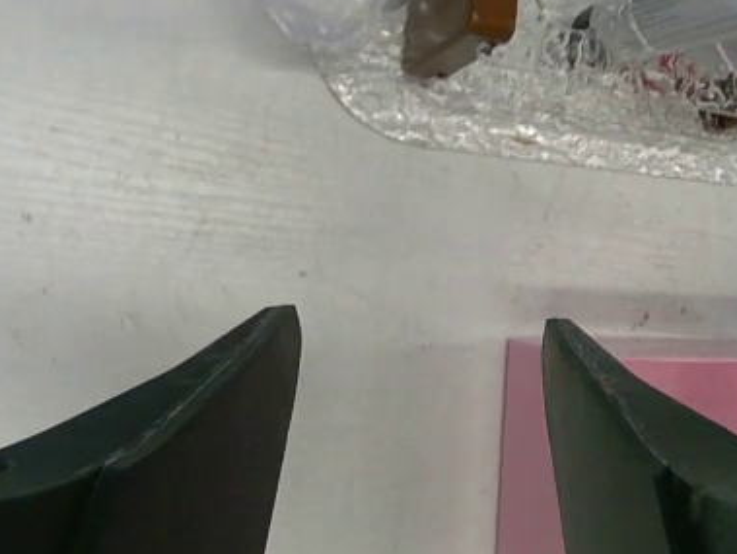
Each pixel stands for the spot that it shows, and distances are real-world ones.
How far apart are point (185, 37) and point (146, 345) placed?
12.9 cm

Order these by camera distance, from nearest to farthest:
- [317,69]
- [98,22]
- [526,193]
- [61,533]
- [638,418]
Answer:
[61,533], [638,418], [98,22], [317,69], [526,193]

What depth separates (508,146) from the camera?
36.3 centimetres

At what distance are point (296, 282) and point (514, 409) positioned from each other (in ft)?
0.381

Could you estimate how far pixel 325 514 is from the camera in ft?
1.135

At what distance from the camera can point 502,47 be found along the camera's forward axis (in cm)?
35.1

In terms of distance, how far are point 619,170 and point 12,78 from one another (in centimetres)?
27.8

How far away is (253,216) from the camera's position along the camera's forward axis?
33.4 centimetres

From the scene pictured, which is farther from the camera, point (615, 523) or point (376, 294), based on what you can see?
point (376, 294)

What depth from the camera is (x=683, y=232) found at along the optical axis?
0.393 metres

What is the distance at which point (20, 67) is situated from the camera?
1.012 ft

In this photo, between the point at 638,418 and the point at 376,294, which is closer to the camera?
the point at 638,418

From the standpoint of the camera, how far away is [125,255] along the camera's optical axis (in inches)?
12.63

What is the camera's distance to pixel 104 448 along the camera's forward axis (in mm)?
85

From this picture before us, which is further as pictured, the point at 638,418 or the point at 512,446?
the point at 512,446

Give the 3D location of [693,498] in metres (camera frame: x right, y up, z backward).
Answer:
(0.027, -0.018, -0.062)

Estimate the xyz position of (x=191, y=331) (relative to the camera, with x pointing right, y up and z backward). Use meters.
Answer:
(-0.073, -0.022, -0.329)

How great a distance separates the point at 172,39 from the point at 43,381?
14.7cm

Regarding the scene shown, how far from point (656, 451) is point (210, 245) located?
0.888ft

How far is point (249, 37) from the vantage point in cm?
33.1

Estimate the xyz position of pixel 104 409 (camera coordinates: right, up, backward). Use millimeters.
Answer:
(-32, -16, -99)

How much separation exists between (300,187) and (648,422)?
264mm

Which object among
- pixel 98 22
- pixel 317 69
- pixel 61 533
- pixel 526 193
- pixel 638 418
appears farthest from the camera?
pixel 526 193
